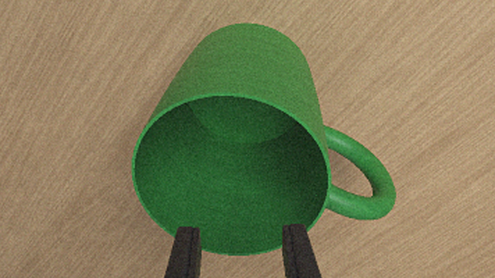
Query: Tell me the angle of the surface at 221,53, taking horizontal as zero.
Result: 88°
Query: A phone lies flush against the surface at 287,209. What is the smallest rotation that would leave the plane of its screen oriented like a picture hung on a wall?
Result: 1°
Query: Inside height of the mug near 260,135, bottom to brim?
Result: 3.2 inches
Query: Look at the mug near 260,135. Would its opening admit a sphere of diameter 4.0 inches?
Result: no
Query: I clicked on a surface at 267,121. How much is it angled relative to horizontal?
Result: 0°
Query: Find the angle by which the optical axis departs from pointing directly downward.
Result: 31°
